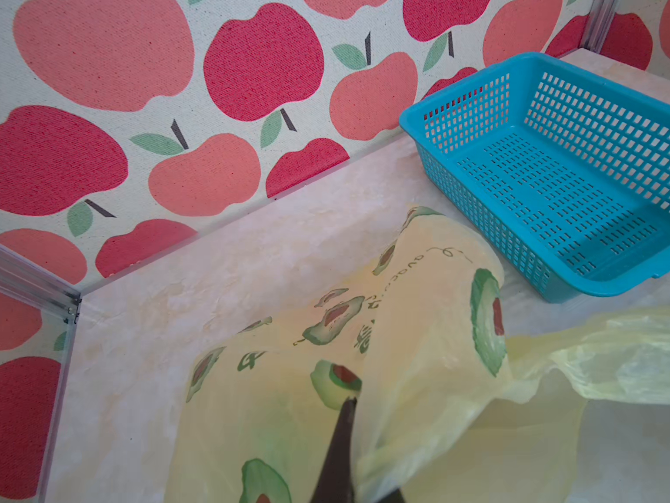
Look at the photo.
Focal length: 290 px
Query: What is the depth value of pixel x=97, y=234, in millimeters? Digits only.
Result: 531
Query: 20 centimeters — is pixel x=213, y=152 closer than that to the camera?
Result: no
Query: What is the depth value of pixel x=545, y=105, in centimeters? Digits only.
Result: 44.2
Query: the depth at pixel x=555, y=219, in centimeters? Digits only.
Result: 38.4
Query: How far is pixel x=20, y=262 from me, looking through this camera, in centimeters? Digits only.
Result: 51.0
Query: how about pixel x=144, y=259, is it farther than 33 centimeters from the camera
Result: yes
